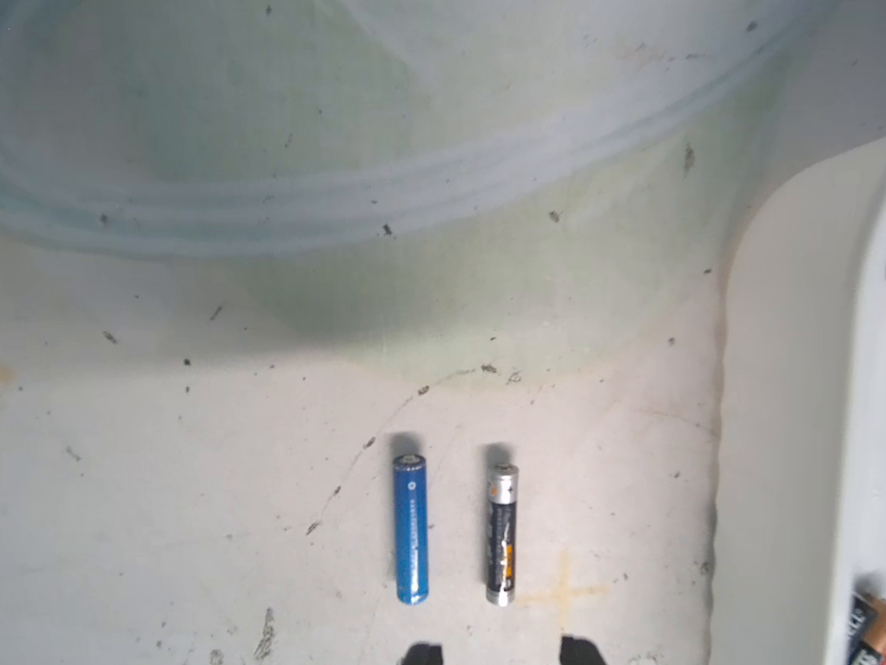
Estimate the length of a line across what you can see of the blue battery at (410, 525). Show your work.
True size: about 4.6 cm
Edges: (409, 453), (413, 604)
Size in the image = sqrt((413 - 409)^2 + (604 - 453)^2) = 151 px
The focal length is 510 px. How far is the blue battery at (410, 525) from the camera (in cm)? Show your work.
Depth = focal length * true size / size in the image = 510 * 4.6 / 151 = 15.5 cm
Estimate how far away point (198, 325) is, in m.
0.144
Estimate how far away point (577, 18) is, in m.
0.148
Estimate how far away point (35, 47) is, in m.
0.126
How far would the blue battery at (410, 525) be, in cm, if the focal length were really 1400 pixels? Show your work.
Depth = focal length * true size / size in the image = 1400 * 4.6 / 151 = 42.6 cm
